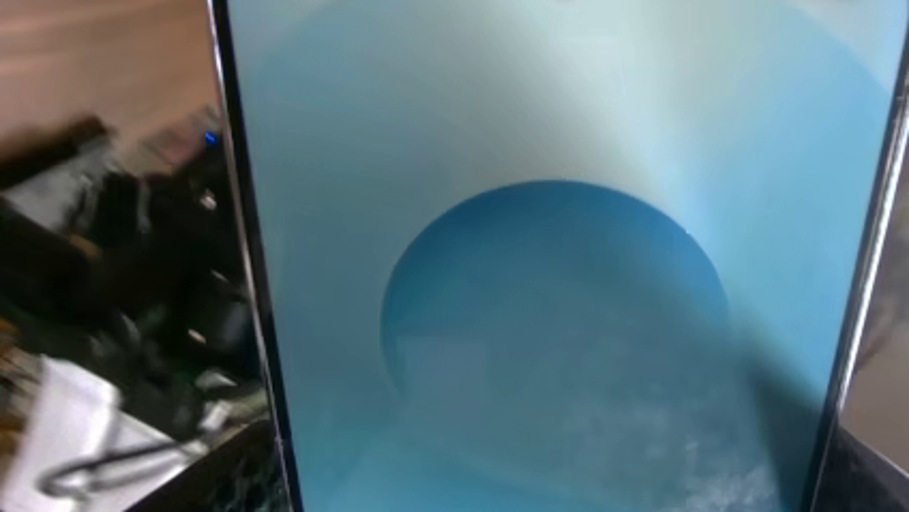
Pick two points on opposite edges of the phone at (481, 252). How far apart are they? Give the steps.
Actual size ≈ 7.0 cm
Opposite edges: (247, 252), (875, 252)
Apparent size = 875 - 247 = 628 px
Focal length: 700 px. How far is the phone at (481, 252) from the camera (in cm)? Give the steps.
Depth = focal length · actual size / apparent size = 700 · 7.0 / 628 = 7.8 cm
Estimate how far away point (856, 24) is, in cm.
6.8
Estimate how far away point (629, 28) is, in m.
0.068
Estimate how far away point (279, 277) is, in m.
0.078
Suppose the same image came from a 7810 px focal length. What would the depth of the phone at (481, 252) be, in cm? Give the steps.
Depth = focal length · actual size / apparent size = 7810 · 7.0 / 628 = 87.1 cm
